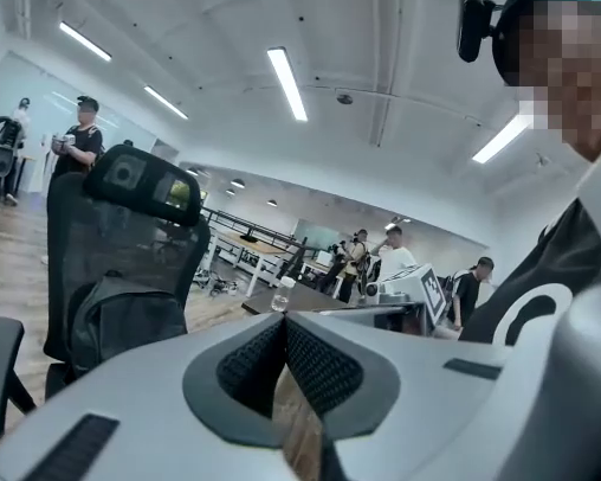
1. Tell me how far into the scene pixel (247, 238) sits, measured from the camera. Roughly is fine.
About 309 centimeters from the camera.
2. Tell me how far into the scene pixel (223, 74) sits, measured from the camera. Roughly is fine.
About 259 centimeters from the camera.
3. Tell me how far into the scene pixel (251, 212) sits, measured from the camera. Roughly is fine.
About 597 centimeters from the camera.
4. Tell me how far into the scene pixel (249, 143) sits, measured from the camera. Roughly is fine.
About 373 centimeters from the camera.
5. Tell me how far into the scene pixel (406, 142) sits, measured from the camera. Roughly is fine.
About 299 centimeters from the camera.
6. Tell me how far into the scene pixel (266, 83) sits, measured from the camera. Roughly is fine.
About 271 centimeters from the camera.
